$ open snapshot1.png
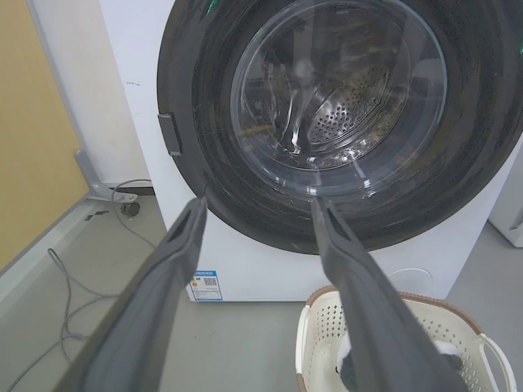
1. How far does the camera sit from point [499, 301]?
Roughly 24.5 in from the viewpoint.
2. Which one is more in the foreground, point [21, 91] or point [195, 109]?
I'd say point [195, 109].
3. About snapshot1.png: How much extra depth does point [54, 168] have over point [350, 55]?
Point [54, 168] sits 20.1 in further back.
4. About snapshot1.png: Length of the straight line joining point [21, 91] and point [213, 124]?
It comes to 29.9 in.
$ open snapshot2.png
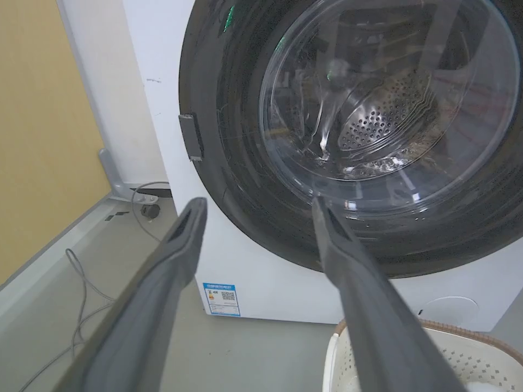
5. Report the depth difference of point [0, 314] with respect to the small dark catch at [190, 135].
Depth difference is 14.2 in.
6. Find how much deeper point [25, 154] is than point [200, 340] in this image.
Just about 4.8 in.
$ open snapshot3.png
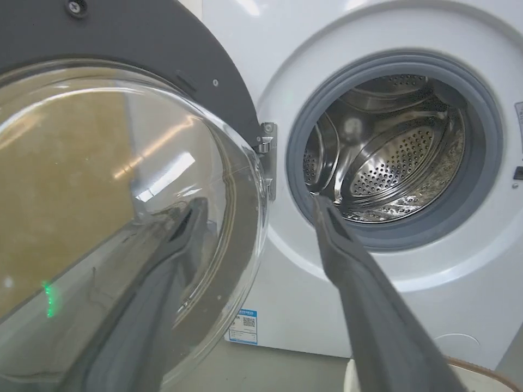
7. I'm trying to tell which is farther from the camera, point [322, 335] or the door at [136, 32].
Point [322, 335] is the farther one.
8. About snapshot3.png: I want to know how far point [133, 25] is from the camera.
8.4 in.
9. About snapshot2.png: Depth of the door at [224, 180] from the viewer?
About 14.8 in from the camera.
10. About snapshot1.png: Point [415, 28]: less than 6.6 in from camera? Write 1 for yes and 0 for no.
0
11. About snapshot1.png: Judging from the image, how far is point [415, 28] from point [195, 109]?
Looks like 12.3 in.
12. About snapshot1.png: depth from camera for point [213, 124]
The depth is 15.6 in.
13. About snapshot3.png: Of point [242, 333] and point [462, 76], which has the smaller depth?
Point [462, 76] is closer to the camera.
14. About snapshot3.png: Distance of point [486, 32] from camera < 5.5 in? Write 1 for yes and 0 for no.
0
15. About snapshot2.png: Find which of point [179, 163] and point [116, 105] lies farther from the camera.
It's point [116, 105].
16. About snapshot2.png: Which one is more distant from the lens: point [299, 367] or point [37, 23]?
That's point [37, 23].
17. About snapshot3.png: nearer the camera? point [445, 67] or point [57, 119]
It's point [57, 119].
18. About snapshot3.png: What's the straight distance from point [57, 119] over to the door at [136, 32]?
roughly 3.9 in
